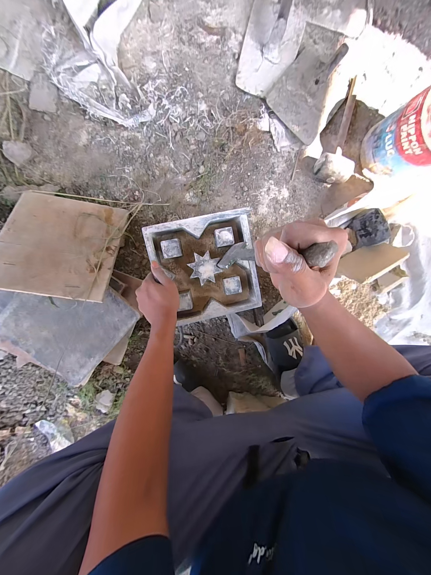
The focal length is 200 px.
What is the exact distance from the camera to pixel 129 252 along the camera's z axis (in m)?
0.545

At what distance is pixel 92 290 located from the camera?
0.435 m

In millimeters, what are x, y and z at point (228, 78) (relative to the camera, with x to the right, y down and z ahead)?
(33, -542, 507)

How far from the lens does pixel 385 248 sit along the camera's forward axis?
1.859 feet

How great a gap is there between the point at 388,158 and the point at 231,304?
550 mm

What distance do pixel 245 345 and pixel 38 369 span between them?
23.18 inches

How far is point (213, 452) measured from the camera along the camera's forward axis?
33.0 cm

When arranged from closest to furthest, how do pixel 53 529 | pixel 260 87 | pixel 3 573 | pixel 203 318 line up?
pixel 3 573, pixel 53 529, pixel 203 318, pixel 260 87

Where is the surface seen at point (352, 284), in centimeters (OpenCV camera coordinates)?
(43.8, -0.8, 62.4)

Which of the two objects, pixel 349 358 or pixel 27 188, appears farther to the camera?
pixel 27 188

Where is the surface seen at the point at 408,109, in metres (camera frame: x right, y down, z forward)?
(0.434, -0.400, 0.440)

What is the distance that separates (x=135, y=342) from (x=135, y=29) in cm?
80.4

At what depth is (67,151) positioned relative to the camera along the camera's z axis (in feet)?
1.626

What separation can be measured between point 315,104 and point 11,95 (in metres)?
0.754

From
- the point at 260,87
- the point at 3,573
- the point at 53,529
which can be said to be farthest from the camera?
the point at 260,87

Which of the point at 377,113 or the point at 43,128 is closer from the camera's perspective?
the point at 43,128

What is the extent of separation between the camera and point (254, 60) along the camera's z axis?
50.7 cm

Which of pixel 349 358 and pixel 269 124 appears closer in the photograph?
pixel 349 358

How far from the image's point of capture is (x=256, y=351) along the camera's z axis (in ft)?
2.033

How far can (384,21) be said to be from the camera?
0.527 m

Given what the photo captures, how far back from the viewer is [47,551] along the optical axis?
0.615 feet

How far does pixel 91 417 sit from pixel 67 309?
13.54 inches

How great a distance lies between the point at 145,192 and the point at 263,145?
0.347m
